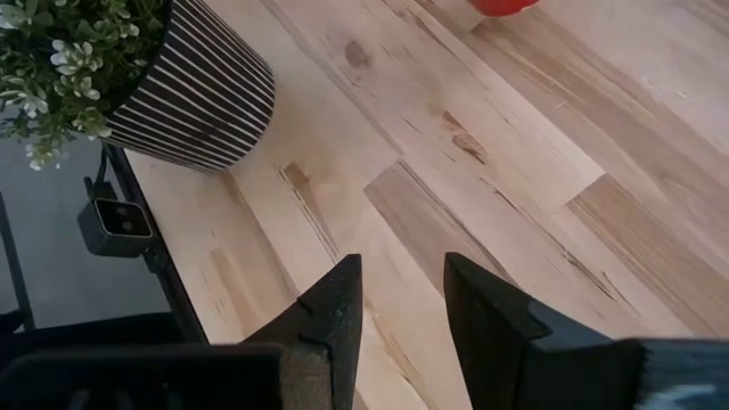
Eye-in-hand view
Prompt: Could you work out the distance between pixel column 350, row 350 and pixel column 111, row 129?
A. 158mm
B. 244mm
Response: B.

Prompt: Could you work out the distance between pixel column 612, row 175 and pixel column 152, row 229?
A. 614mm
B. 378mm
Response: B.

Prompt: Could you work out the distance between pixel column 653, row 311 and pixel column 230, row 83?
A. 462mm
B. 319mm
Response: B.

Prompt: Tell me whether pixel column 350, row 350 is closer to the camera than pixel column 653, row 311.
A. Yes
B. No
Response: A.

Prompt: In this picture, how far from the camera is pixel column 264, row 32?
A. 607mm
B. 216mm
C. 362mm
Response: C.

Prompt: Find the distance between pixel column 111, row 129 and the camera.
A. 238mm
B. 83mm
C. 140mm
D. 403mm
Response: A.

